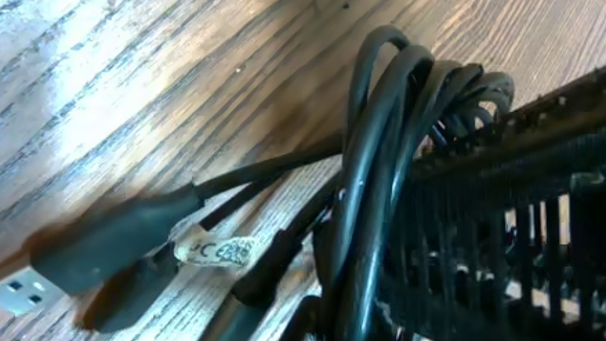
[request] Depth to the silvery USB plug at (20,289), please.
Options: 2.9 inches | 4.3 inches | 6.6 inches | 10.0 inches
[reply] 4.3 inches
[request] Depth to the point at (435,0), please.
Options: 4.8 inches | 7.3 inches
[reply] 7.3 inches
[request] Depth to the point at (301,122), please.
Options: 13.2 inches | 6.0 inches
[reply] 6.0 inches
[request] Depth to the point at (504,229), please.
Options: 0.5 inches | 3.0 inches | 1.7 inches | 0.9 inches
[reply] 3.0 inches
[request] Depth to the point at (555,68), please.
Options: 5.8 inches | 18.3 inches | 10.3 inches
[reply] 10.3 inches
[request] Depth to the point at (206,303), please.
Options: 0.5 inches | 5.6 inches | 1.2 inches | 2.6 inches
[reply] 5.6 inches
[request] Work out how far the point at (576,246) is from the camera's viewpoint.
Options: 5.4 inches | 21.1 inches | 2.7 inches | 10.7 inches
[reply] 2.7 inches
